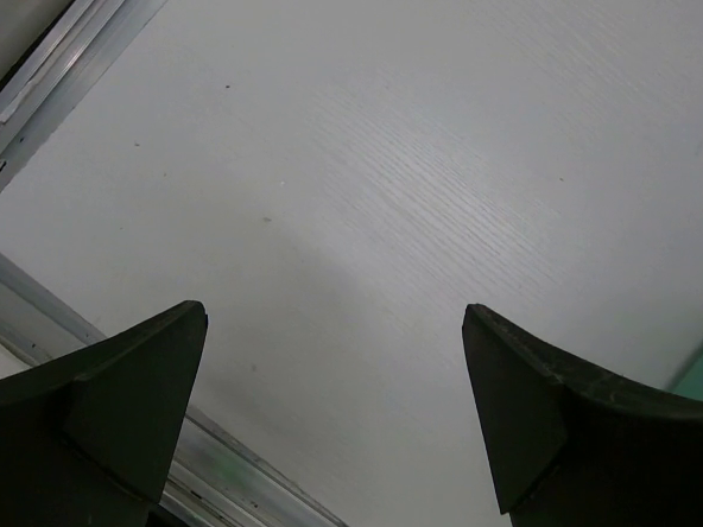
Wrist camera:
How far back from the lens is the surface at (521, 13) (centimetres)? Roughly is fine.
34 cm.
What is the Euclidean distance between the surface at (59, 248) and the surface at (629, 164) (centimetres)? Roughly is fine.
41 cm.
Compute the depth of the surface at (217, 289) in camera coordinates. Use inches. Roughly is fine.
13 in.
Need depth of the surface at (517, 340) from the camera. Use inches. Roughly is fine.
4 in.
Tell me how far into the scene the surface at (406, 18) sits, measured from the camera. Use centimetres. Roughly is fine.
33 cm.
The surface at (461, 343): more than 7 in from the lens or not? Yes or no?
Yes.
